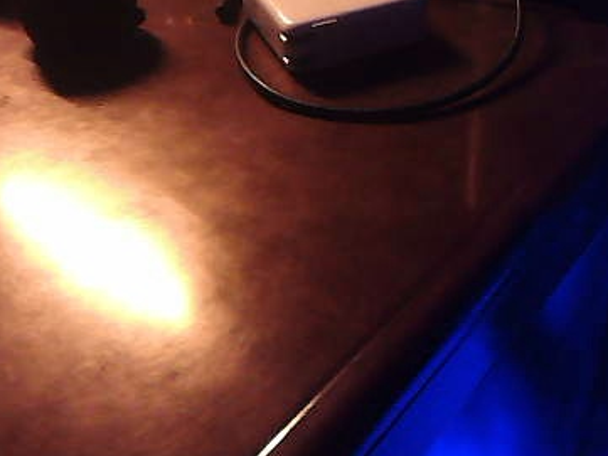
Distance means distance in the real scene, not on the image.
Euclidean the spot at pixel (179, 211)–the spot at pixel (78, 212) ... 4 centimeters
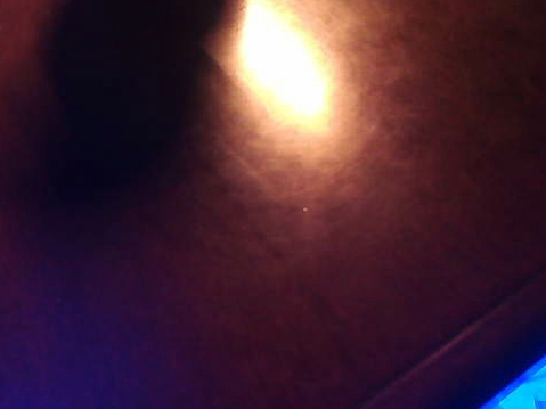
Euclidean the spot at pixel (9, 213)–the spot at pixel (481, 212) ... 15 centimeters
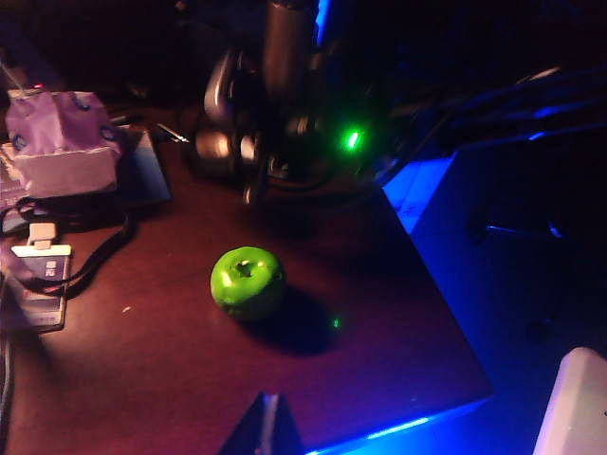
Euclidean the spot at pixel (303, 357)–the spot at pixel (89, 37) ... 64 centimeters
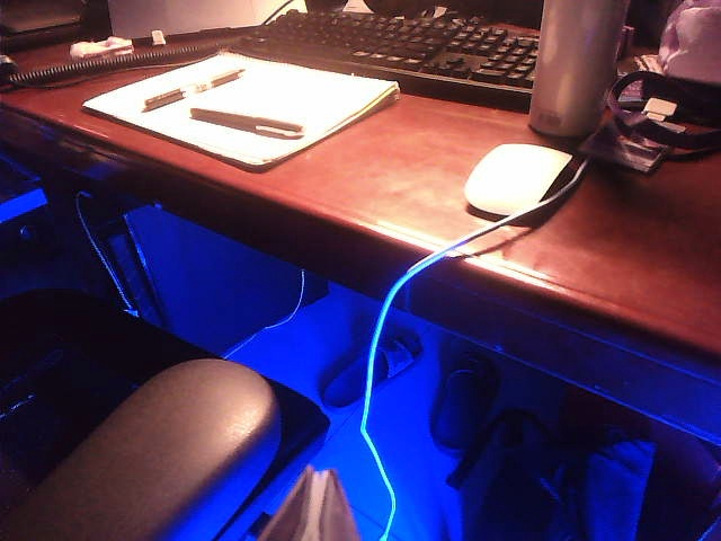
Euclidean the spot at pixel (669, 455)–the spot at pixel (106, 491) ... 75 centimeters
